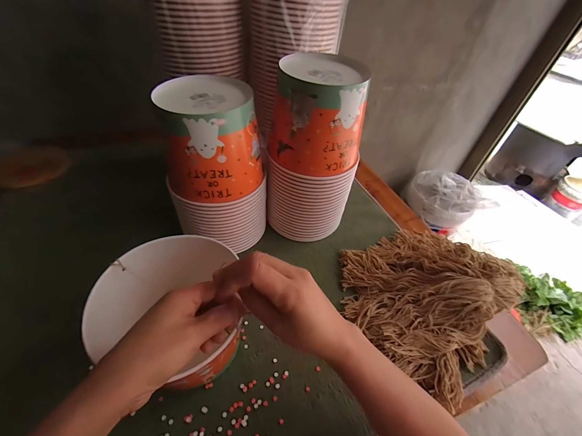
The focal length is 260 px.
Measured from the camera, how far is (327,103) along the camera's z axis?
34.2 centimetres

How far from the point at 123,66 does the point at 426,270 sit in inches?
32.16

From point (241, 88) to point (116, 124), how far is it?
51.4 cm

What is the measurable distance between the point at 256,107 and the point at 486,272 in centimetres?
49.2

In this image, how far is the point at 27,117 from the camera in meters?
0.63

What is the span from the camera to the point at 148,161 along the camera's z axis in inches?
23.90

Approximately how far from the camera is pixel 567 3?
0.99 meters

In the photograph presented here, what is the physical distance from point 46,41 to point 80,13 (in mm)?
99

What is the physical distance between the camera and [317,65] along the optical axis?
39.2 centimetres

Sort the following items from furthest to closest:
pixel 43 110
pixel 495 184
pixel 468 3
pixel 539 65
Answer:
pixel 495 184
pixel 539 65
pixel 468 3
pixel 43 110

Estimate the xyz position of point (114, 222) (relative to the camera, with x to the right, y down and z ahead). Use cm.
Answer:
(-36.7, 1.0, 54.6)

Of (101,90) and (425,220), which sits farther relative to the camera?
(425,220)

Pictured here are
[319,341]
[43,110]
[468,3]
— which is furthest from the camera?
[468,3]

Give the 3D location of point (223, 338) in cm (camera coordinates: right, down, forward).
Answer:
(-6.6, 11.8, 25.7)

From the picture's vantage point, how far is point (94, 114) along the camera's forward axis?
0.68m

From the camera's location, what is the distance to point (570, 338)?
1118 millimetres

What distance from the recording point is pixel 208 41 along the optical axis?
42.4 centimetres

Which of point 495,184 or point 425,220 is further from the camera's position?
point 495,184

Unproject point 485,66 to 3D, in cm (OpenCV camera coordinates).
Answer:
(77.6, -60.7, 105.0)

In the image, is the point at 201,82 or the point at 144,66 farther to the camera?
the point at 144,66

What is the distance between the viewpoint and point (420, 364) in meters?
0.36

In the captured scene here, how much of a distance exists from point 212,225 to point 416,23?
36.29 inches

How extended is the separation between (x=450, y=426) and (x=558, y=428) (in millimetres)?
1119
